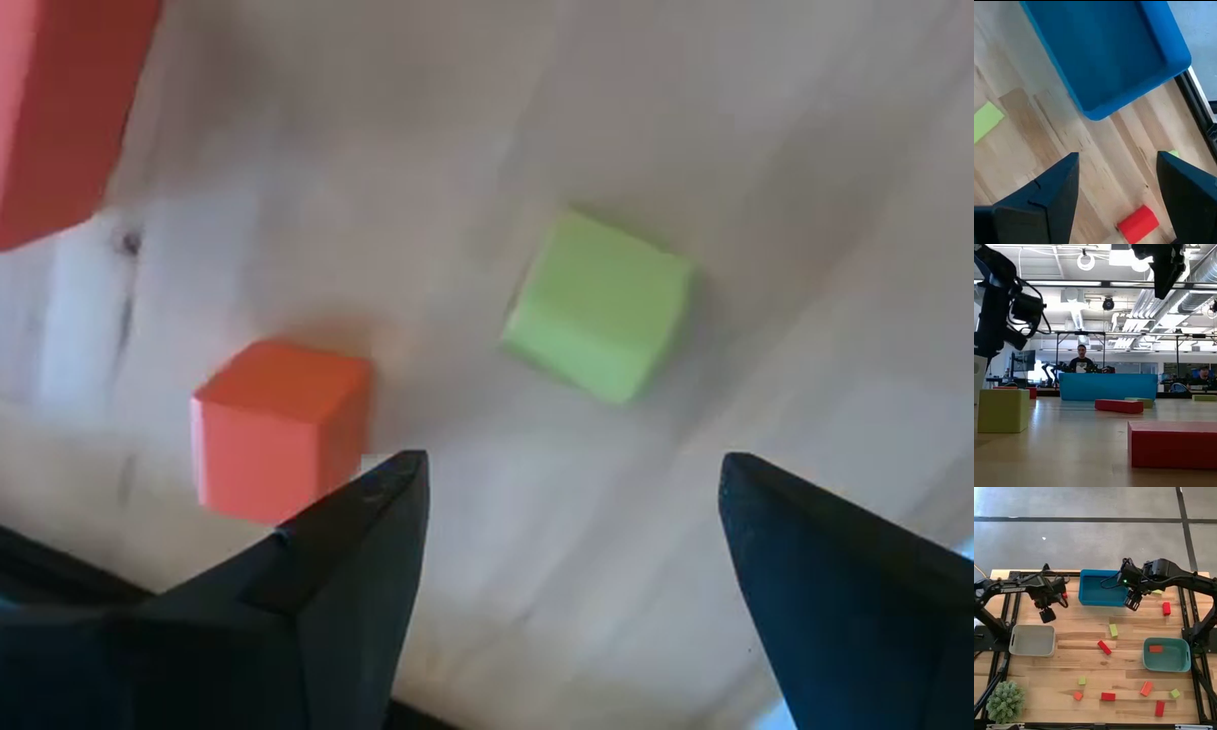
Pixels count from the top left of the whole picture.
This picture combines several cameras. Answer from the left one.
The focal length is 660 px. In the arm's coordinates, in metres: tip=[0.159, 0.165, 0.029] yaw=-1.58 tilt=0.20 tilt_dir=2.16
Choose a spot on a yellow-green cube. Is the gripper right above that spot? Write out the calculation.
Yellow-green cube: pixel (599, 304)
Where the gripper would land: (601, 400)
Offset right in the picture: about -0.001 m
Offset up in the picture: about 0.021 m
Picture right, in the arm's axes = (cos(yaw), sin(yaw)) = (cos(-1.58), sin(-1.58)) = (-0.009, -1.000)
Picture up, in the arm's axes = (-sin(yaw), cos(yaw)) = (1.000, -0.009)
Move = offset right * picture right + offset up * picture up = -0.001 * (-0.009, -1.000) + 0.021 * (1.000, -0.009) = (0.021, 0.001) m
New position = tip + move = (0.159, 0.165) + (0.021, 0.001) = (0.180, 0.166) m
Length of the move = sqrt(0.021^2 + 0.001^2) = 0.021 m
Lined up (within 0.02 m)? 0.021 >= 0.02, so no
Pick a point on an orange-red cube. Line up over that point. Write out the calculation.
Orange-red cube: pixel (281, 425)
Where the gripper would land: (601, 400)
Offset right in the picture: about -0.064 m
Offset up in the picture: about -0.002 m
Picture right, in the arm's axes = (cos(yaw), sin(yaw)) = (cos(-1.58), sin(-1.58)) = (-0.009, -1.000)
Picture up, in the arm's axes = (-sin(yaw), cos(yaw)) = (1.000, -0.009)
Move = offset right * picture right + offset up * picture up = -0.064 * (-0.009, -1.000) + (-0.002) * (1.000, -0.009) = (-0.001, 0.064) m
New position = tip + move = (0.159, 0.165) + (-0.001, 0.064) = (0.158, 0.229) m
Length of the move = sqrt((-0.001)^2 + 0.064^2) = 0.064 m
Lined up already (within 0.02 m)? 0.064 >= 0.02, so no
